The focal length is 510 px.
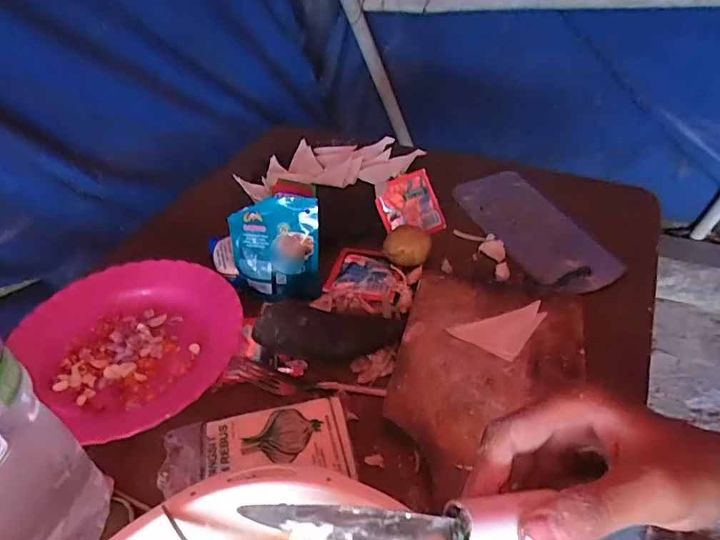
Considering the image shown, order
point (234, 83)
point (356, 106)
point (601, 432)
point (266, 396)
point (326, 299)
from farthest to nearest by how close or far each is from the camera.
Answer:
1. point (356, 106)
2. point (234, 83)
3. point (326, 299)
4. point (266, 396)
5. point (601, 432)

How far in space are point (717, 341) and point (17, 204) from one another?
5.735 feet

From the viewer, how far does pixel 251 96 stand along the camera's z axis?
1235 mm

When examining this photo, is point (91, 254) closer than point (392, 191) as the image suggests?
No

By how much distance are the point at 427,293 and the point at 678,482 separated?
335 millimetres

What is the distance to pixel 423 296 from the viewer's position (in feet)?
1.740

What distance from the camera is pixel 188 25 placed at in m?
1.065

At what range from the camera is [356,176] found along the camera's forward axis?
728mm

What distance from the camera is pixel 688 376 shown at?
140.2cm

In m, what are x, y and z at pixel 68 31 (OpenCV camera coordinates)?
(-0.515, -0.420, 0.903)

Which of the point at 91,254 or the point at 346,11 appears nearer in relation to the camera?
the point at 91,254

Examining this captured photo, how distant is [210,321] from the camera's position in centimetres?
52.0

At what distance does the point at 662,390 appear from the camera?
1.371 meters

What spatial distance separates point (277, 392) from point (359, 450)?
0.307 ft

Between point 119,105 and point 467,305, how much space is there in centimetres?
87.2

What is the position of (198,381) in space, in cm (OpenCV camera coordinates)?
(-14.6, 10.0, 46.3)

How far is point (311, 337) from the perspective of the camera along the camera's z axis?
0.469 meters

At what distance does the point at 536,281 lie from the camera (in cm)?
54.6

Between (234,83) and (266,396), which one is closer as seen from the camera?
(266,396)

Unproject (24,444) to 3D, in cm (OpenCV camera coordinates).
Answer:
(-20.4, 10.6, 31.2)

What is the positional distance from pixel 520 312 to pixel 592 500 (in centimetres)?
30.9

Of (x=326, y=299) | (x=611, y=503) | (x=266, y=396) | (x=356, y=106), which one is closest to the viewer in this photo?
(x=611, y=503)

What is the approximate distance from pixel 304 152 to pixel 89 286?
35.2 centimetres
